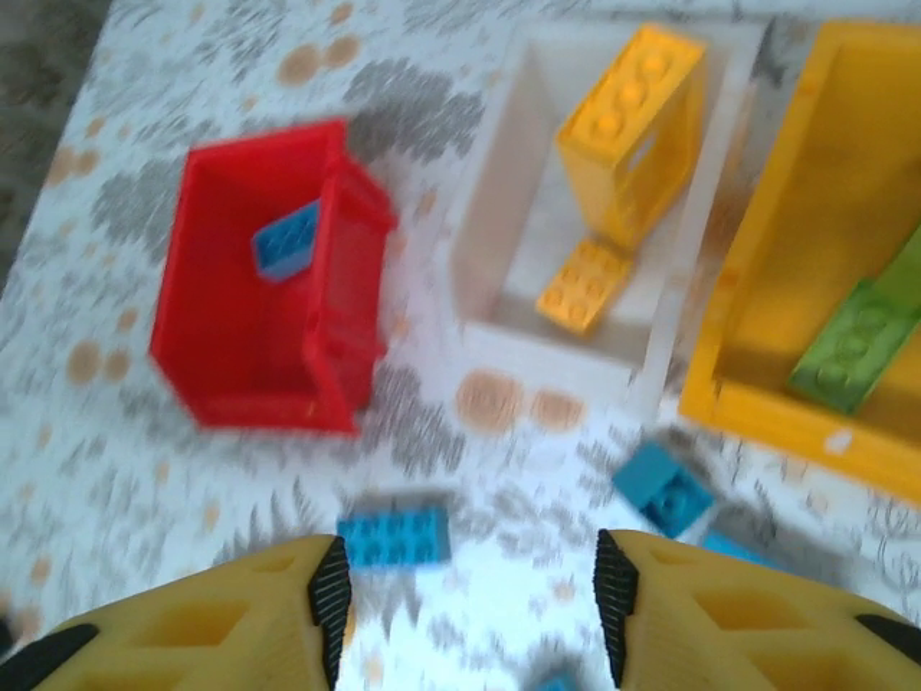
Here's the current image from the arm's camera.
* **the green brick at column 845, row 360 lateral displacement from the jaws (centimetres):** right 18.0
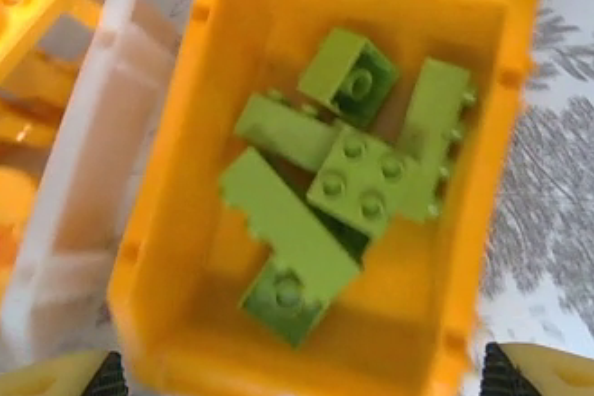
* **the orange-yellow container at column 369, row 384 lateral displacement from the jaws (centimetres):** right 2.9
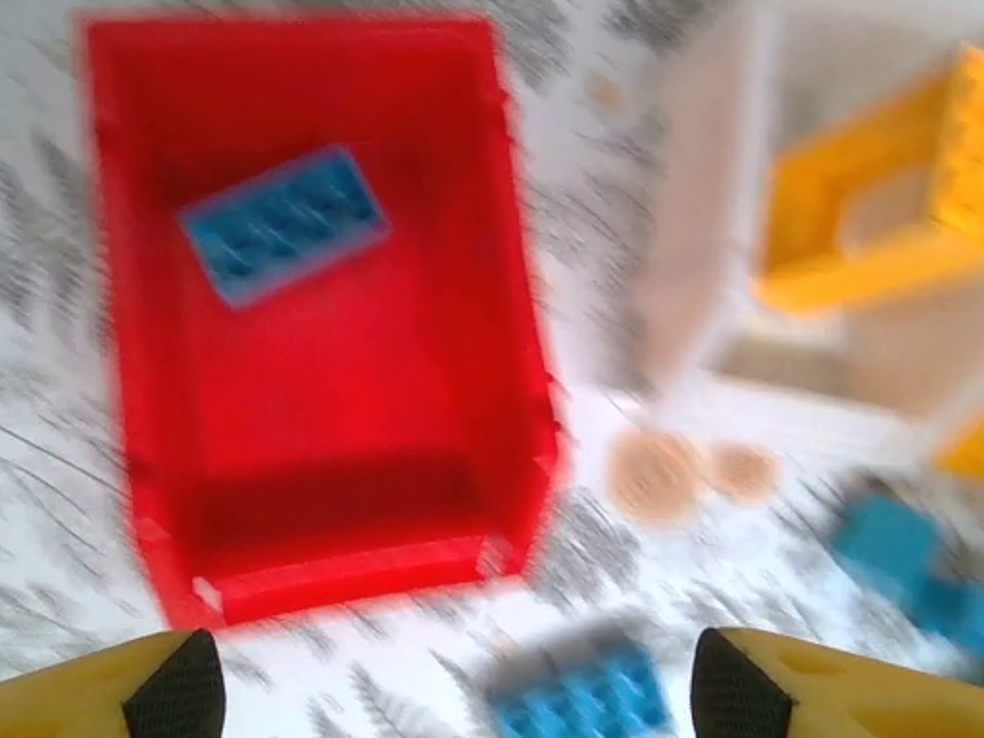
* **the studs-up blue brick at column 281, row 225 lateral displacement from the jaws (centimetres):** left 5.9
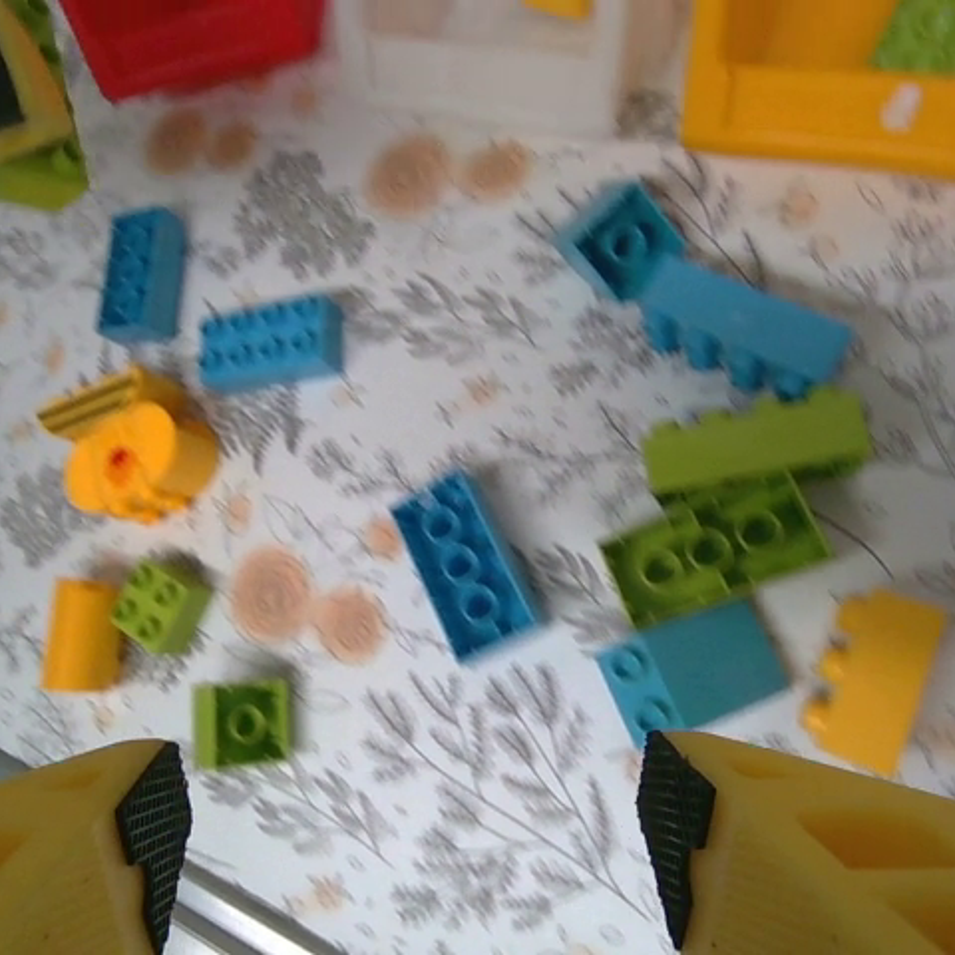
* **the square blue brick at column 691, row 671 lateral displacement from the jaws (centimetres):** right 8.5
